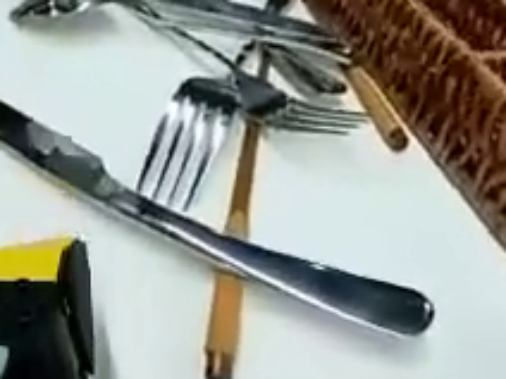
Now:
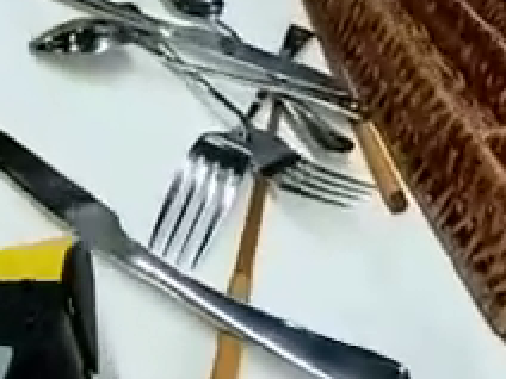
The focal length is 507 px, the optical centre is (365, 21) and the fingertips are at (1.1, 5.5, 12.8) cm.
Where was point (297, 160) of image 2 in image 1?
[289, 102]
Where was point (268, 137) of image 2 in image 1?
[258, 83]
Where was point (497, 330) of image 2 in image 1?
out of view
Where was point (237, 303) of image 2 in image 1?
[235, 241]
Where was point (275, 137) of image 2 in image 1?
[265, 82]
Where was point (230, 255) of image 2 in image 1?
[225, 194]
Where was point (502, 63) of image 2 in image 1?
[490, 7]
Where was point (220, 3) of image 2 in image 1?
out of view
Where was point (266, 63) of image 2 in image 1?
[251, 17]
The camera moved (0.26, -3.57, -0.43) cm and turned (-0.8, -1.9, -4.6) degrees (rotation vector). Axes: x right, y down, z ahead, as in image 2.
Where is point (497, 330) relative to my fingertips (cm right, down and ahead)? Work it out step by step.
In image 1: out of view, so can't triangulate
Estimated depth ≈ 18.4 cm
Right of the camera ≈ 5.7 cm
Down from the camera ≈ 13.4 cm
From the fingertips = (right, down, depth) − fingertips = (5.7, 13.4, 18.4) − (1.1, 5.5, 12.8) = (4.6, 7.9, 5.6) cm
Between the fingers? no
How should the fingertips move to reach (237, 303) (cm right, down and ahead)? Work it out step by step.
In image 1: (235, 241)
Lens distortion: too large to triangulate
Estimated depth ≈ 15.7 cm
Right of the camera ≈ -4.6 cm
Down from the camera ≈ 10.2 cm
From the fingertips = (right, down, depth) − fingertips = (-4.6, 10.2, 15.7) − (1.1, 5.5, 12.8) = (-5.7, 4.7, 2.9) cm
Between the fingers? no
